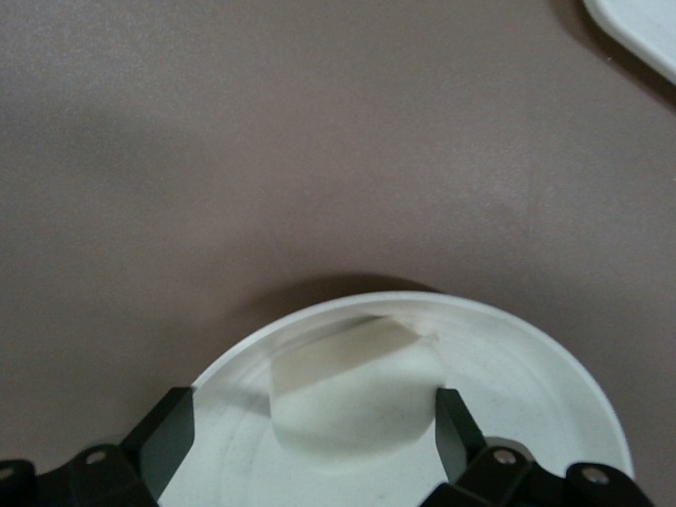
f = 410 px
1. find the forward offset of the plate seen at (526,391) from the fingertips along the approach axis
~13 mm.
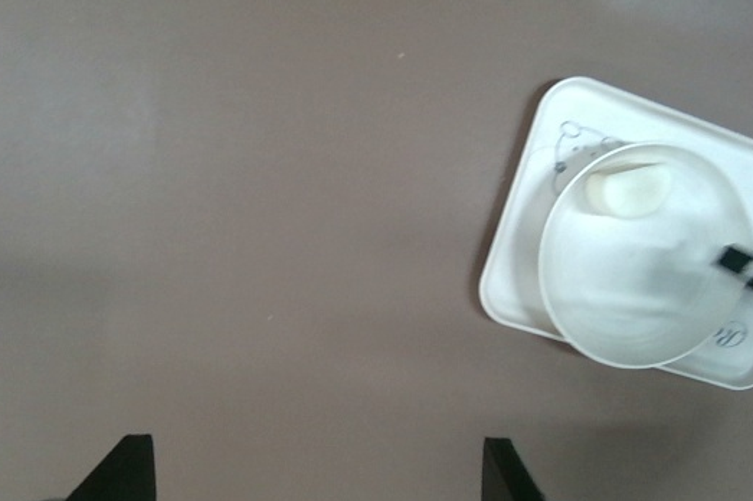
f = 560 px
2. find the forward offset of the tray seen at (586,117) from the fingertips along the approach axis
~331 mm.
